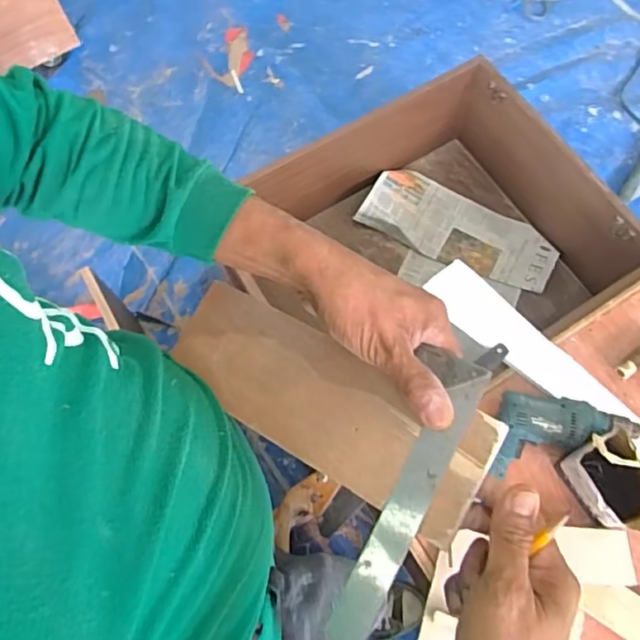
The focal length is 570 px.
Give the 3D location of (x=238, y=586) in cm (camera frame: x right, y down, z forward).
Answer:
(-5.3, 17.4, 38.7)

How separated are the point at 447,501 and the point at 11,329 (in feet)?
0.929

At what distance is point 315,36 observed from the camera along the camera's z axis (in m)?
1.784

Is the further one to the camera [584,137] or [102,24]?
[102,24]

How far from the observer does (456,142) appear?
1571 mm

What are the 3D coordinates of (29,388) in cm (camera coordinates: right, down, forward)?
(-13.1, 3.1, 26.2)

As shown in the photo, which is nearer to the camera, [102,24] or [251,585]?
[251,585]

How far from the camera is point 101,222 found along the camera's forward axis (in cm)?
42.7

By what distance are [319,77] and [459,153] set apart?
1.648 feet

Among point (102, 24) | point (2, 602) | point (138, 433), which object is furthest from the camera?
point (102, 24)

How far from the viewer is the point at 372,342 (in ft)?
1.313

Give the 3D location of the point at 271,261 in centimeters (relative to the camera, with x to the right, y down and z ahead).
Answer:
(-3.5, -4.3, 41.6)

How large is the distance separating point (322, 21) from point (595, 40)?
0.843 m

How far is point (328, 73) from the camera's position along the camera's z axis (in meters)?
1.728

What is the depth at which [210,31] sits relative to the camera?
1.801m

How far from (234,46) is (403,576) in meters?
1.574

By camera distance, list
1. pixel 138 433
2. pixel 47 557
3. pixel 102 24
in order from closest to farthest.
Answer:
pixel 47 557
pixel 138 433
pixel 102 24

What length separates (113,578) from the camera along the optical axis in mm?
277

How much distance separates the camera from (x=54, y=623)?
230mm

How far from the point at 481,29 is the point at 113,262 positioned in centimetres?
130.9

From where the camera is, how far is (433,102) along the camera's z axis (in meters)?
1.367

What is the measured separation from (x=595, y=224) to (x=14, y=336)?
132.1 centimetres

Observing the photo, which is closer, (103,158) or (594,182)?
(103,158)
